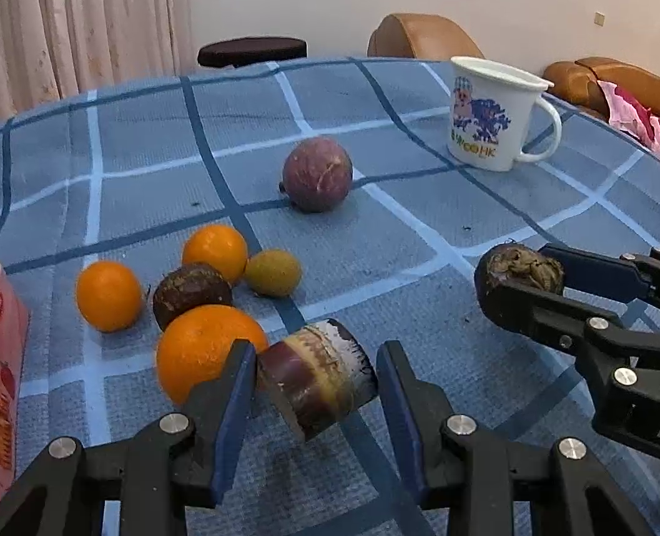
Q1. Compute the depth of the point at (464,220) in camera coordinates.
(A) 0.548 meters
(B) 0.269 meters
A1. (B)

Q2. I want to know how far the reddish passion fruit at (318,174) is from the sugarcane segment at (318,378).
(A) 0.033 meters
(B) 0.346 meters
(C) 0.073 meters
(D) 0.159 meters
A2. (D)

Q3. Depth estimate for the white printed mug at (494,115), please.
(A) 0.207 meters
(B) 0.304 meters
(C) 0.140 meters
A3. (B)

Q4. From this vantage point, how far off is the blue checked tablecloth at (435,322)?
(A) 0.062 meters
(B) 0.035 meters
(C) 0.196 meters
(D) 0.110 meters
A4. (C)

